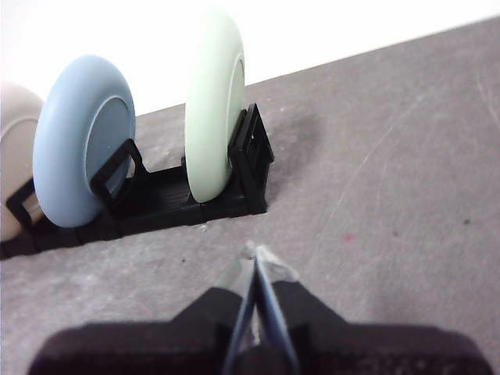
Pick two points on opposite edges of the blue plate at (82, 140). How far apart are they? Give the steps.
True size ≈ 18.1 cm
Edges: (47, 217), (112, 64)
Apparent size = √((112 - 47)² + (217 - 64)²) = 166 px
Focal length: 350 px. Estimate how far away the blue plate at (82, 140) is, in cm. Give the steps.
Depth = focal length × true size / apparent size = 350 × 18.1 / 166 = 38.2 cm
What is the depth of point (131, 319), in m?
0.30
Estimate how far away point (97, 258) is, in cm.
39.5
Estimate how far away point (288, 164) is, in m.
0.44
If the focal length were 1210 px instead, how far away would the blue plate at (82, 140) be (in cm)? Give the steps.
Depth = focal length × true size / apparent size = 1210 × 18.1 / 166 = 131.9 cm
